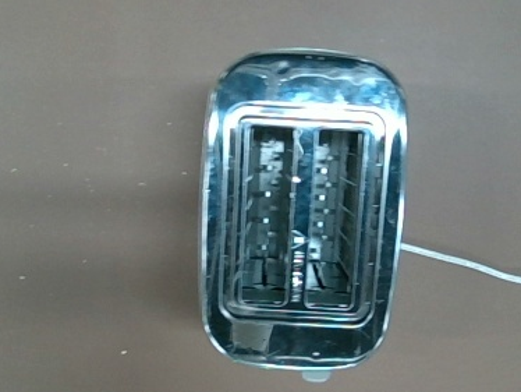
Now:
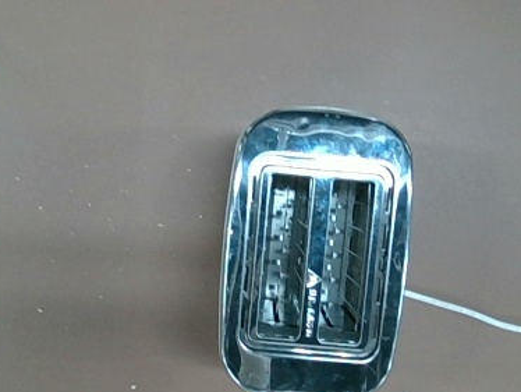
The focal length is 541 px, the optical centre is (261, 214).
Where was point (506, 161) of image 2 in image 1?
[513, 101]
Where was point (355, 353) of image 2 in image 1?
[347, 317]
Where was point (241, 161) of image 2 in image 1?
[216, 112]
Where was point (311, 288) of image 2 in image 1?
[296, 249]
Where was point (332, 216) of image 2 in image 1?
[321, 170]
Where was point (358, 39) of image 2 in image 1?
out of view
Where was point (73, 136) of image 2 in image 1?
[42, 91]
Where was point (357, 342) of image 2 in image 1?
[348, 306]
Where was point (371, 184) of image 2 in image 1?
[360, 133]
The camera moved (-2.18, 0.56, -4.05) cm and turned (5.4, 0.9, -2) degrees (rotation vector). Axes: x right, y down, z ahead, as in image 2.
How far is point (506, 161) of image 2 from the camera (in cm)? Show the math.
In image 1: (513, 101)
Lens distortion: small
Without the rotation = (513, 101) rotated by (-5.4, -0.9, 2) degrees = (502, 162)
Disparity in x = 502 − 506 = -4 px, too small to triangulate
Depth by eye ≈ 62.4 cm
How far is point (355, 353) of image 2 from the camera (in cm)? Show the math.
In image 1: (347, 317)
Lens distortion: small
Without the rotation = (347, 317) rotated by (-5.4, -0.9, 2) degrees = (336, 374)
Disparity in y = 374 − 353 = 21 px
Pixels from centre = 374 − 214 = 160 px
Depth = (focal length × move down − pixels from centre × move ahead) / disparity = (541 × 0.56 − 160 × (-4.05)) / 21 = (302.96 − (-648)) / 21 = 950.96 / 21 = 45.3 cm
